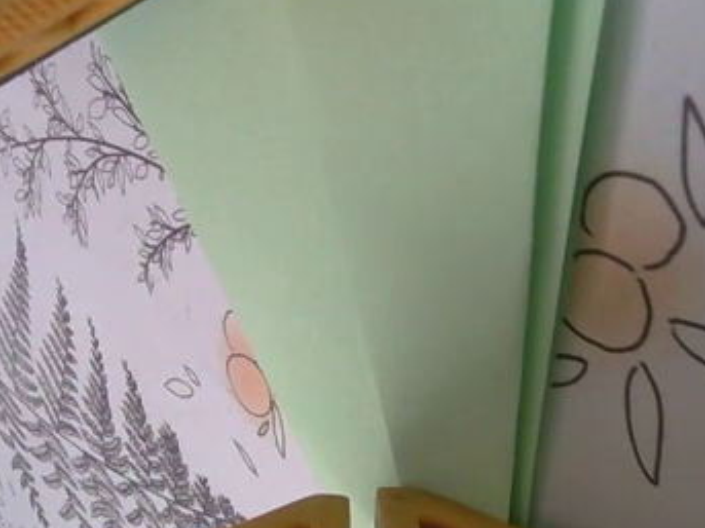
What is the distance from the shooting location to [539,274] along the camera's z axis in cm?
7.2

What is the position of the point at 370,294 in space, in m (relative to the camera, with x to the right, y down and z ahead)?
(0.002, 0.003, 0.087)

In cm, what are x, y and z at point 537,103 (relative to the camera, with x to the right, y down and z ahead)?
(1.5, -1.3, 6.6)

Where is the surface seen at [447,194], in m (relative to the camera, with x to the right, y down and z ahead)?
(0.009, -0.007, 0.076)

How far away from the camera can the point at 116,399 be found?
6.14 inches

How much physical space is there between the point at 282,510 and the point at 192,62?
5.3cm

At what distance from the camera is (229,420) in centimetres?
12.5

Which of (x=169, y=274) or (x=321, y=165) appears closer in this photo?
(x=321, y=165)

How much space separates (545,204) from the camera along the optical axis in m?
0.069

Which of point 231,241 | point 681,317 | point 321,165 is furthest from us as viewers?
point 231,241

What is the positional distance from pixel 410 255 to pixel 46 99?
88 millimetres

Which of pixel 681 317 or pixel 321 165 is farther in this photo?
pixel 321 165

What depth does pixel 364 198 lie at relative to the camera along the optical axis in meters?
0.082

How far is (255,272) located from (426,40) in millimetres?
45

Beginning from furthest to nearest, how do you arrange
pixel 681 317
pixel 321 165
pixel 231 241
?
pixel 231 241 > pixel 321 165 > pixel 681 317

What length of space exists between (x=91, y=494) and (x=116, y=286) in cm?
6.6

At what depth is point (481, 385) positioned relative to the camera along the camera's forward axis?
8.1 cm

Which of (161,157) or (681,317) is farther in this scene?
(161,157)

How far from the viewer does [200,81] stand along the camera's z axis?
9.8 cm

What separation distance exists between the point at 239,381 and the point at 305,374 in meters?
0.019

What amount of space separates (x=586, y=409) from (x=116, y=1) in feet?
0.199

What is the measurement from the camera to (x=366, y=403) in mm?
94

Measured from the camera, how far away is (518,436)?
0.264 ft
